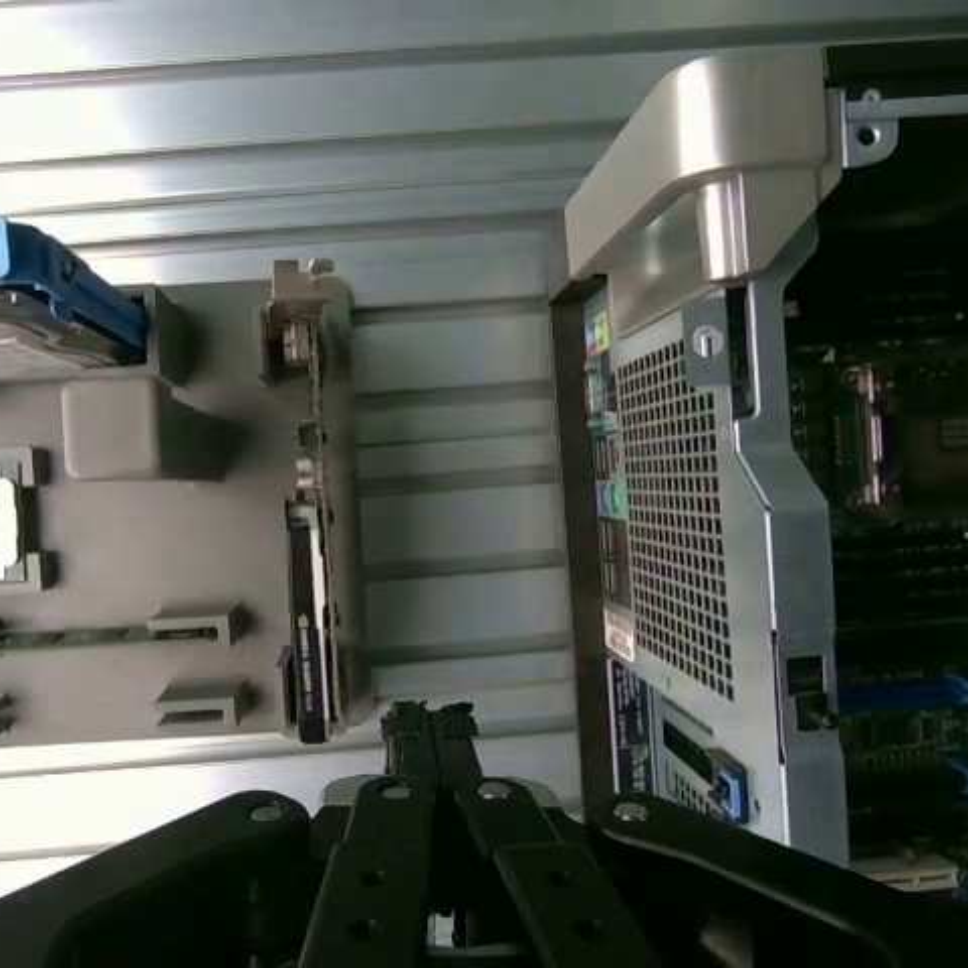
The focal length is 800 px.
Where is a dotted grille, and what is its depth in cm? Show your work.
Position in the image: (666, 414)
Endpoints: (662, 350), (684, 672)
Apparent size = √((684 − 662)² + (672 − 350)²) = 323 px
True size ≈ 10.9 cm
Depth = focal length × true size / apparent size = 800 × 10.9 / 323 = 27.0 cm
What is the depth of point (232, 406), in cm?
36.5
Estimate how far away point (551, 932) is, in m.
0.074
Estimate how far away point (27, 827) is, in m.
0.374
